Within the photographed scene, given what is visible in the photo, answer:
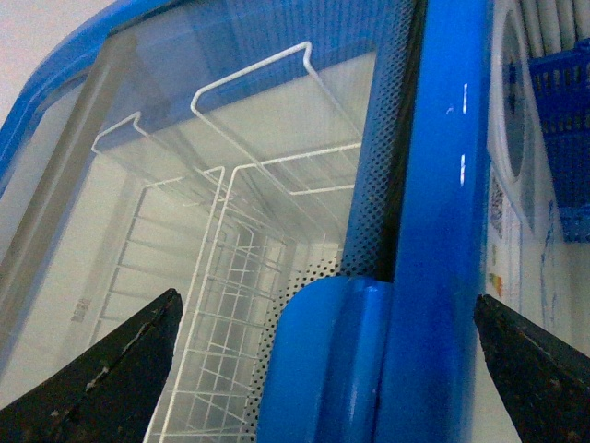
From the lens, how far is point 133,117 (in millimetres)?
411

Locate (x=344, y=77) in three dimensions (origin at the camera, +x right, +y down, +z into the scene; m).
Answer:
(0.037, -0.111, 0.273)

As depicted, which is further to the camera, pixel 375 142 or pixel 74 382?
pixel 375 142

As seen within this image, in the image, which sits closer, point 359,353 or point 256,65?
point 359,353

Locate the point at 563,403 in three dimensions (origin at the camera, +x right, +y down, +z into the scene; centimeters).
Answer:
(5.2, 3.4, 7.1)

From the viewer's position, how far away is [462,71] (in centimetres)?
14.8

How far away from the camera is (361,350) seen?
0.383ft

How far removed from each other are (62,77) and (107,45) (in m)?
0.133

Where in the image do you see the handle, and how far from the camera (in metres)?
(313, 332), 0.126 metres

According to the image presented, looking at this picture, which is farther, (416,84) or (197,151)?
(197,151)

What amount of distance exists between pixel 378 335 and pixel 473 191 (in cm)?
6.0

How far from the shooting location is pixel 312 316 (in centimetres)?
13.0

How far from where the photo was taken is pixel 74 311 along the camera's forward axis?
500 mm

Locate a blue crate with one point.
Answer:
(562, 101)

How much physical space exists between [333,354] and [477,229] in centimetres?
6.6

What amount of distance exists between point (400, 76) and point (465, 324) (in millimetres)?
116

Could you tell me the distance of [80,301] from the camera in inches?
19.97

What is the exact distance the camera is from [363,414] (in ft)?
0.363

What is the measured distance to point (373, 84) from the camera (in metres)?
0.182
